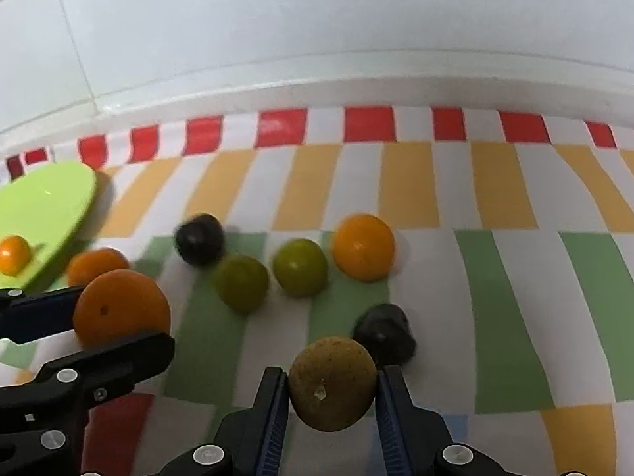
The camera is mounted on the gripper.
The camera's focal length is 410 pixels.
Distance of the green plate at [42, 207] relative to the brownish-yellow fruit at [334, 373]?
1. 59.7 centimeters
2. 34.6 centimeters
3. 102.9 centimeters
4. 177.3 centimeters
2. 34.6 centimeters
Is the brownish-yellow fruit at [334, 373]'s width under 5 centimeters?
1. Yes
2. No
1. Yes
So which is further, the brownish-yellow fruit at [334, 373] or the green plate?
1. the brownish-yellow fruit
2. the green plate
2. the green plate
